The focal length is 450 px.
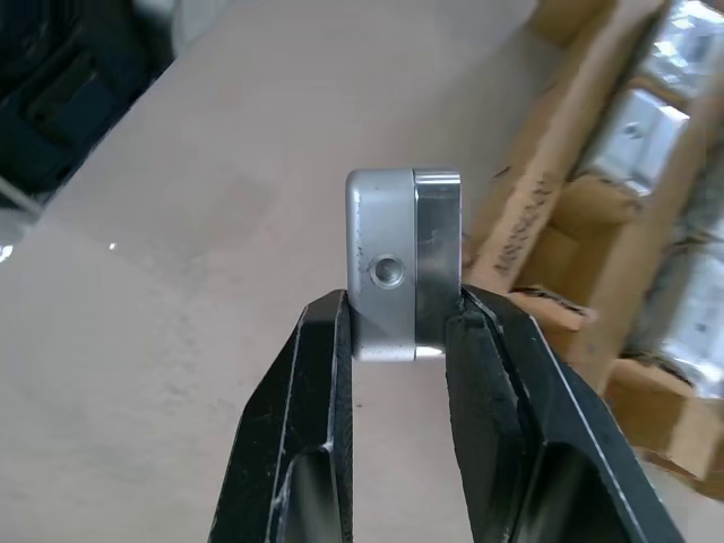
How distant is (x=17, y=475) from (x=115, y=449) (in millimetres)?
35

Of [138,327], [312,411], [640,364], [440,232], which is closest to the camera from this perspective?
[312,411]

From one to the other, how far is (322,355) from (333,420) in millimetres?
12

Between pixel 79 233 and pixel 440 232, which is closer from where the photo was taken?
pixel 440 232

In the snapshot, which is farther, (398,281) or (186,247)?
(186,247)

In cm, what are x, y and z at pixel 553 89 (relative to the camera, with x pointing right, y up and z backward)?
(8.5, 7.8, -19.2)

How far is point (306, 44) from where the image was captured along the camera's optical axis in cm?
20.7

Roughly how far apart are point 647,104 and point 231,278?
17.4cm

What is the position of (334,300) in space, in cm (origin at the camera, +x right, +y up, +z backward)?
(-0.5, -0.6, -9.4)

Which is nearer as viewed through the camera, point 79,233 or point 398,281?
point 398,281

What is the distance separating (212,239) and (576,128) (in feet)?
0.495

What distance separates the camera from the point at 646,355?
5.69 inches

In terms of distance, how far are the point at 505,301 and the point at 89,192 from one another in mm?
175

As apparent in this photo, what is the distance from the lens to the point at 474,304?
9.0cm

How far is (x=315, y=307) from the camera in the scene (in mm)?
91

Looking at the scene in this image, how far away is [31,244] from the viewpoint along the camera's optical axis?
0.180 m

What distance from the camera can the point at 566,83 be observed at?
182 millimetres

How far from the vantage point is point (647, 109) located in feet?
0.540

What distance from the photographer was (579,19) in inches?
7.67

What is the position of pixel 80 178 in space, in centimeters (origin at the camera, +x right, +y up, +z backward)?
(-11.6, 3.9, -18.7)

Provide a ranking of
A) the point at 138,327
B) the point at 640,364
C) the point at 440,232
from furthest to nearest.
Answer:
1. the point at 138,327
2. the point at 640,364
3. the point at 440,232

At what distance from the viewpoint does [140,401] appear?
171 mm

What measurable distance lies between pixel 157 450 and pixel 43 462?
0.134 ft
